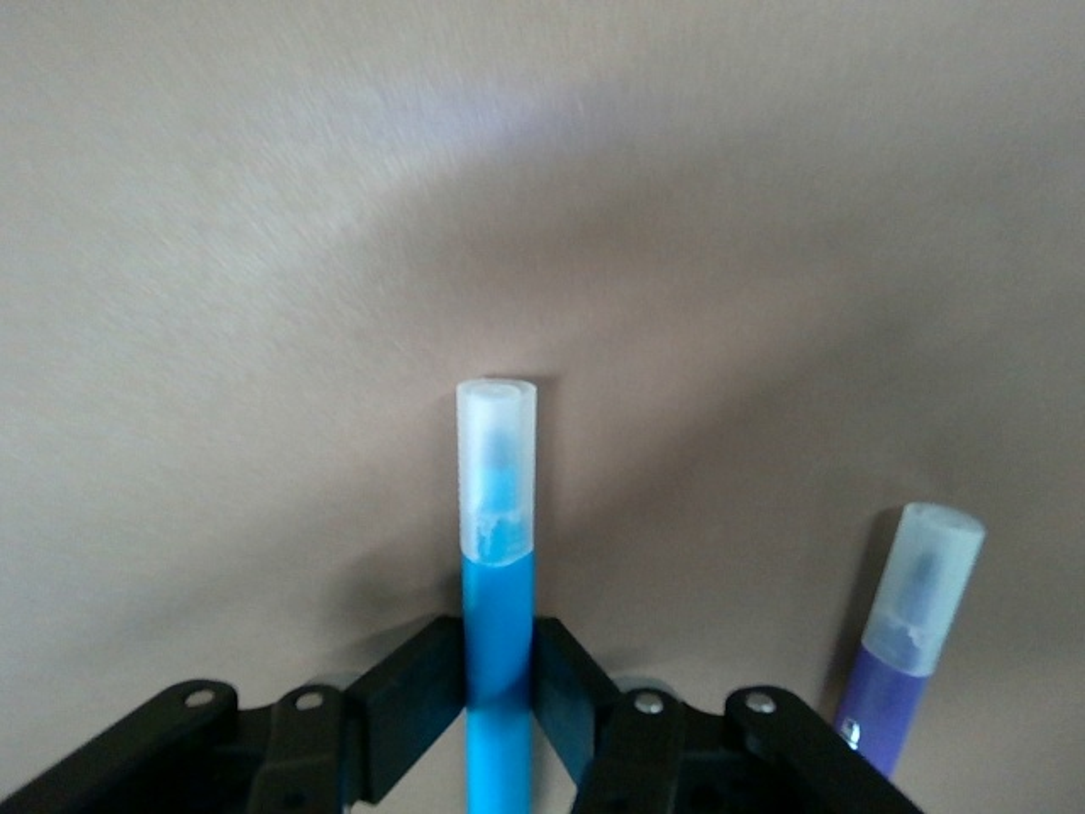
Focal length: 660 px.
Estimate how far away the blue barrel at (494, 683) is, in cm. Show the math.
Real size ≈ 1.4 cm
Edges: (467, 683), (528, 683)
Size in the image = 528 - 467 = 61 px
Depth = focal length · real size / size in the image = 660 · 1.4 / 61 = 15.1 cm
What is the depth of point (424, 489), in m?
0.15
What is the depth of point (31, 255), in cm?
13.3
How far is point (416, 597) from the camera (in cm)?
15.4
